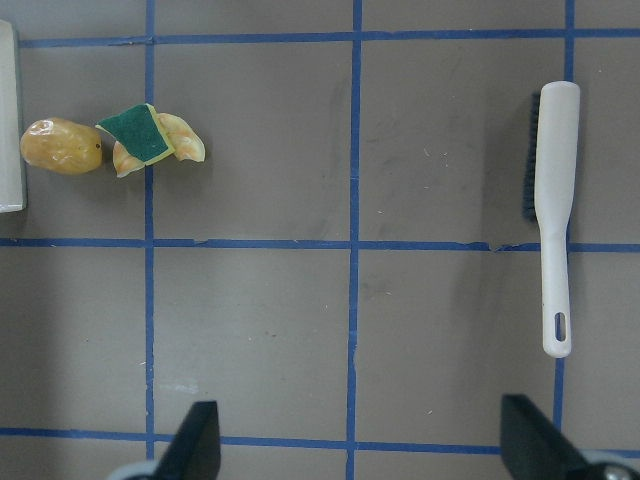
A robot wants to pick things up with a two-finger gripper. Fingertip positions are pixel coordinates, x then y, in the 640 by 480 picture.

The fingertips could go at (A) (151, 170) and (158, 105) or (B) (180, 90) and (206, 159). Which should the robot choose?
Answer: A

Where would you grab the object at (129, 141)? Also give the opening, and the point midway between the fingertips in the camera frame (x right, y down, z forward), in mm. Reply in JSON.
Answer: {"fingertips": [[149, 101], [158, 173]], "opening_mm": 81, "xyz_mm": [-187, -116, 520]}

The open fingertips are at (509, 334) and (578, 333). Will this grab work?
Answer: No

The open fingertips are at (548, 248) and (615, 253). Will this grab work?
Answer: No

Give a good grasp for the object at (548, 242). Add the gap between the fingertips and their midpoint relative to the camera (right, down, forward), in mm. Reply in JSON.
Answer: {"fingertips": [[507, 190], [576, 237]], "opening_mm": 89, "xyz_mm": [238, -30, 500]}

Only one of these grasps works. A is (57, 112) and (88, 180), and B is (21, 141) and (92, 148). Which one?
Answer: A

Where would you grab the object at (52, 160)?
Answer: [[59, 181], [74, 113]]

